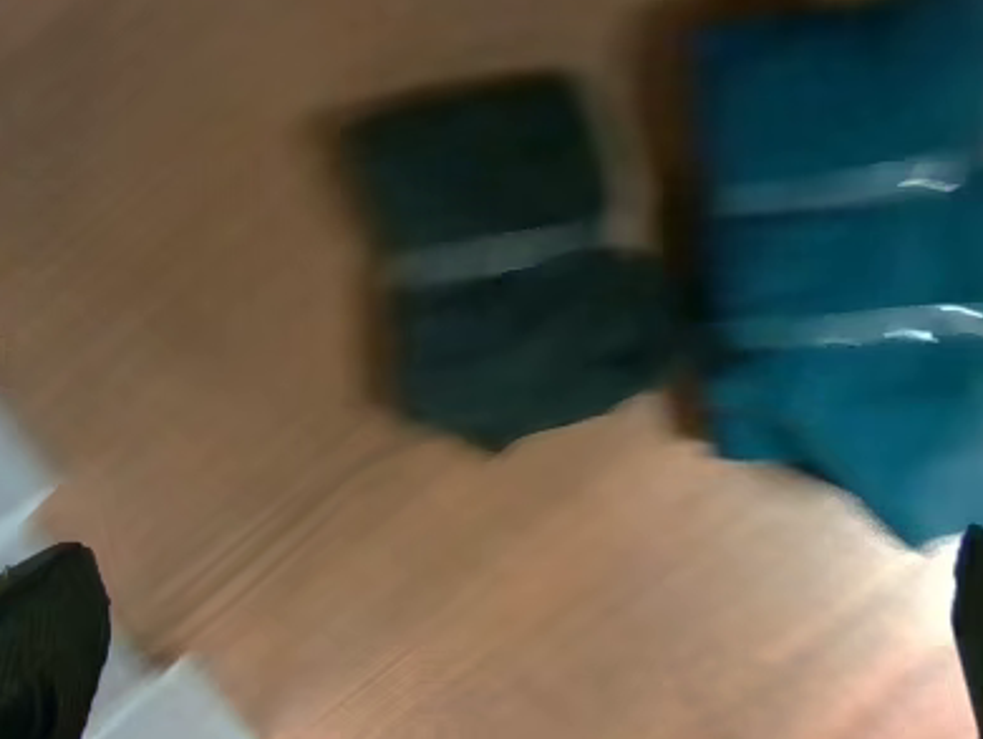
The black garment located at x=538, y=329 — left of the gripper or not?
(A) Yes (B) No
B
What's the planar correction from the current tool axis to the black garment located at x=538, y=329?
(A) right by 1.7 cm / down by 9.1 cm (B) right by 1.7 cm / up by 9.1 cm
A
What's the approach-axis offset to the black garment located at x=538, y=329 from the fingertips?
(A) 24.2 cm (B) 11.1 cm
A
